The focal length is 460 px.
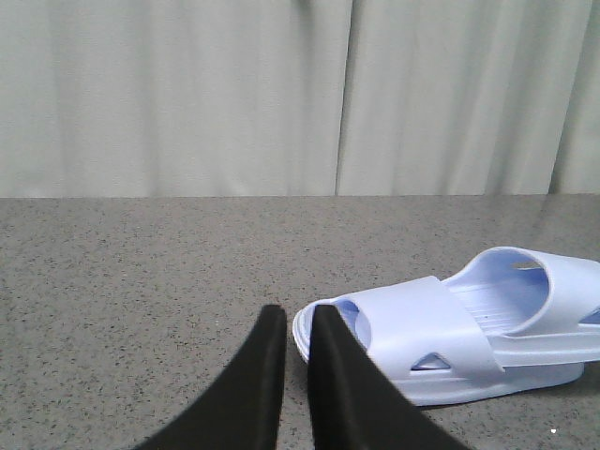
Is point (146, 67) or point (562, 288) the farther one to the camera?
point (146, 67)

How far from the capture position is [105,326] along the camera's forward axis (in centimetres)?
36.5

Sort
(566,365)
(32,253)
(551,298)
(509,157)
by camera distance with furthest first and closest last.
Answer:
1. (509,157)
2. (32,253)
3. (566,365)
4. (551,298)

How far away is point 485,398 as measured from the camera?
1.105 ft

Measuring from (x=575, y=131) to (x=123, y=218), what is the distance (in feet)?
2.346

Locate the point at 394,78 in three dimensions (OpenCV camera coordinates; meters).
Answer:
(0.128, -0.176, 0.635)

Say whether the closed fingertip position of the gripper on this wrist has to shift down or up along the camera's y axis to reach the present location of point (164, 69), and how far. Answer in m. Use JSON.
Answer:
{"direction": "up", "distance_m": 0.197}

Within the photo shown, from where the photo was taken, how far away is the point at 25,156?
542 mm

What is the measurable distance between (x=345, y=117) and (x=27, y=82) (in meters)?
0.383

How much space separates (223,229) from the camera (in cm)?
54.1

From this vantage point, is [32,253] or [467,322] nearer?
[467,322]

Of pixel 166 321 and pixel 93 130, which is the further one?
pixel 93 130

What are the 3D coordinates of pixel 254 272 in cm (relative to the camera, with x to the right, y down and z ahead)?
(-4.6, 6.6, 46.0)

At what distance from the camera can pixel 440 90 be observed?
0.669m

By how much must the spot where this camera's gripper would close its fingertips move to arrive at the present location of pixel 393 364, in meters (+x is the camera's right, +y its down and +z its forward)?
(0.061, 0.069, 0.186)

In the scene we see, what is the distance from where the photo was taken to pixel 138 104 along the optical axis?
56.1 centimetres

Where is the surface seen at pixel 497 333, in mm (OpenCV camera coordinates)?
(132, 85, 312)

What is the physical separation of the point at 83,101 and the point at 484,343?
0.483 m

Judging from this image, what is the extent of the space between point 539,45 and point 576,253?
0.314 m

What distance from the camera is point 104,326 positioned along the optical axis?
365 millimetres

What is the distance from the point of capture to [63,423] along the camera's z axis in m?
0.281

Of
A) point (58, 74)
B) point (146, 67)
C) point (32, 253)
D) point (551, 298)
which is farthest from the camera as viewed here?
point (146, 67)

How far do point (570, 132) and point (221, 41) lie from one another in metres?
0.587

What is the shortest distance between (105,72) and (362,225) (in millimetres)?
356

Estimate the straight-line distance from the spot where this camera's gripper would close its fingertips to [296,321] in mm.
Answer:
220

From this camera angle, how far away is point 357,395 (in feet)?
0.247

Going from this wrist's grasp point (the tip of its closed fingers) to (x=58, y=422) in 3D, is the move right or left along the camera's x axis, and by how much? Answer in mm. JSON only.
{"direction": "left", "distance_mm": 146}
